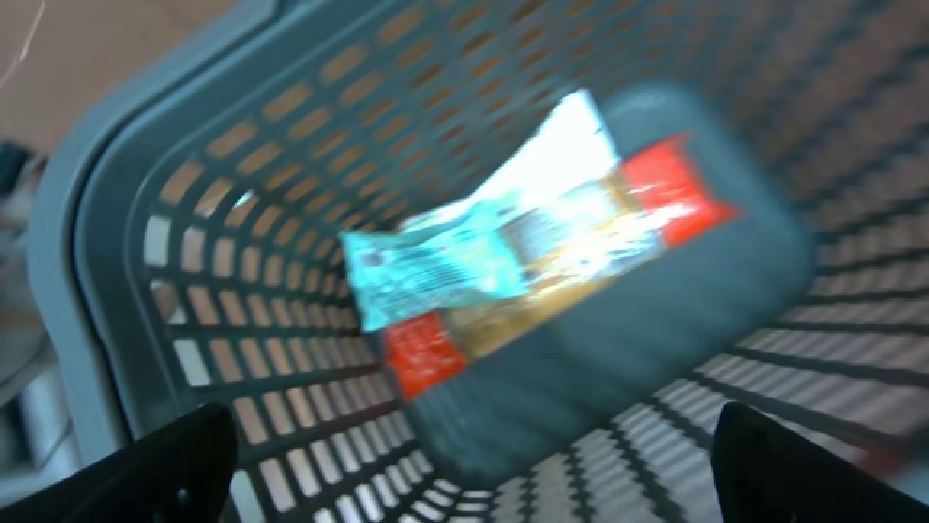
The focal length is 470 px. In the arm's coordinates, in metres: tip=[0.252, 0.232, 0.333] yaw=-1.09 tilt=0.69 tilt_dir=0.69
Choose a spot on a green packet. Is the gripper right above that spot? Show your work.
Green packet: at (443, 266)
Where the gripper would land: (526, 381)
Offset right in the image ≈ -0.060 m
Offset up in the image ≈ 0.086 m
Image right, in the arm's axes = (cos(yaw), sin(yaw)) = (cos(-1.09), sin(-1.09)) = (0.462, -0.887)
Image up, in the arm's axes = (-sin(yaw), cos(yaw)) = (0.887, 0.462)
Move = offset right × image right + offset up × image up = -0.060 × (0.462, -0.887) + 0.086 × (0.887, 0.462) = (0.049, 0.093) m
Target = tip + move = (0.252, 0.232) + (0.049, 0.093) = (0.301, 0.325) m
Length of the move = √(0.049² + 0.093²) = 0.105 m
Lined up (within 0.02 m)? 0.105 ≥ 0.02, so no
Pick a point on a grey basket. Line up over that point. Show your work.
Grey basket: at (334, 114)
Where the gripper would land: (526, 381)
Offset right in the image ≈ -0.100 m
Offset up in the image ≈ 0.152 m
Image right, in the arm's axes = (cos(yaw), sin(yaw)) = (cos(-1.09), sin(-1.09)) = (0.462, -0.887)
Image up, in the arm's axes = (-sin(yaw), cos(yaw)) = (0.887, 0.462)
Move = offset right × image right + offset up × image up = -0.100 × (0.462, -0.887) + 0.152 × (0.887, 0.462) = (0.089, 0.159) m
Target = tip + move = (0.252, 0.232) + (0.089, 0.159) = (0.341, 0.391) m
Length of the move = √(0.089² + 0.159²) = 0.182 m
Lined up before the move (within 0.02 m)? 0.182 ≥ 0.02, so no
